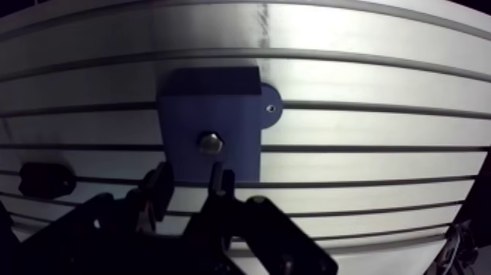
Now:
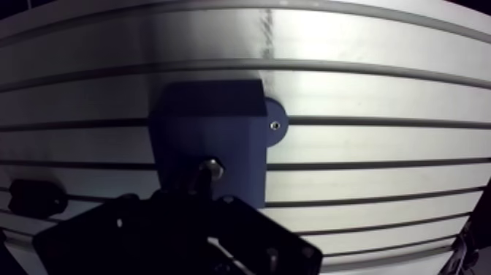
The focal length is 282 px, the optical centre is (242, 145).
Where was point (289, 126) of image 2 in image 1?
[284, 110]
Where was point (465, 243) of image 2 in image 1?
[458, 233]
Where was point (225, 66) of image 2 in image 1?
[225, 54]
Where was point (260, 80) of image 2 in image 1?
[257, 67]
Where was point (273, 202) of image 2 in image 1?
[269, 183]
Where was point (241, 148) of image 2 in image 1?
[238, 126]
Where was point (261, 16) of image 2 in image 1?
[258, 10]
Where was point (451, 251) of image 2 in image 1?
[445, 240]
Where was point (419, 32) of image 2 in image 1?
[407, 24]
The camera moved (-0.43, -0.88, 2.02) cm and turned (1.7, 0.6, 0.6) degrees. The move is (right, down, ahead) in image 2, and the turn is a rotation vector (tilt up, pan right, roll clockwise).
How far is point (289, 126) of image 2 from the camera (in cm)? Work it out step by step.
Match in image 1: (284, 110)
Lens distortion: small
With the camera's turn undone = (284, 110) rotated by (-1.7, -0.6, -0.6) degrees = (281, 118)
Disparity in x = 281 − 289 = -8 px, too small to triangulate
Depth by eye ≈ 24.5 cm
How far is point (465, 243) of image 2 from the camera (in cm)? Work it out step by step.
Match in image 1: (458, 233)
Lens distortion: too large to triangulate
Depth by eye ≈ 34.8 cm
